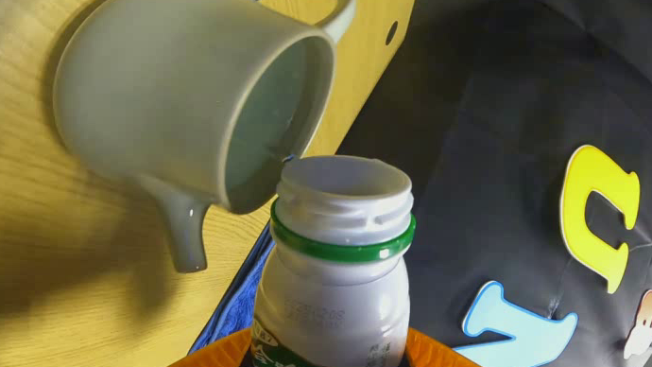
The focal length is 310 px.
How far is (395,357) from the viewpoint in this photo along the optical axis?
0.091m

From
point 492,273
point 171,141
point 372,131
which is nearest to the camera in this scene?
point 171,141

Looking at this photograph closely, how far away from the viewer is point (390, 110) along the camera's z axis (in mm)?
633

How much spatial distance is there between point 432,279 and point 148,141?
1.705 ft

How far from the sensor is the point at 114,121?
64mm

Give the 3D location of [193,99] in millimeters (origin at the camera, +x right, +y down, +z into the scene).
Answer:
(-30, -22, 60)

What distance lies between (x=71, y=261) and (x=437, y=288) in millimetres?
521

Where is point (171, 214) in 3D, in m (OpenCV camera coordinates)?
(-0.044, 0.009, 0.077)

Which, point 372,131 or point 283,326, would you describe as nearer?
point 283,326

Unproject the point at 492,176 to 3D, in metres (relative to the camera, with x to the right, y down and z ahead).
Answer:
(0.335, -0.020, 0.538)

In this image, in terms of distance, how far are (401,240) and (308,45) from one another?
7.5 cm

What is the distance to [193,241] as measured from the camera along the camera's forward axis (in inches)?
3.22

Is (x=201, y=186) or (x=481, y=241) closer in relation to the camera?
(x=201, y=186)

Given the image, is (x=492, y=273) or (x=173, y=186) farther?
(x=492, y=273)

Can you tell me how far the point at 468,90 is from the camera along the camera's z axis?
62.2 centimetres

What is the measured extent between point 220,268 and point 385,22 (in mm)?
543

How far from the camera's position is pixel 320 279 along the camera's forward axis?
77 mm

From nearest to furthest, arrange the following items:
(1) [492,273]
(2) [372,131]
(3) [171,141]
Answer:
(3) [171,141], (1) [492,273], (2) [372,131]

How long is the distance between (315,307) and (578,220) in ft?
2.231

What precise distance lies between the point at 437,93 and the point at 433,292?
1.597 ft

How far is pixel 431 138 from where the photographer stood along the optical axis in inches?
23.19

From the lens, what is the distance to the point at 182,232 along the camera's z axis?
8.0 centimetres

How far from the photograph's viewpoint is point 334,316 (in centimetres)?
7.6
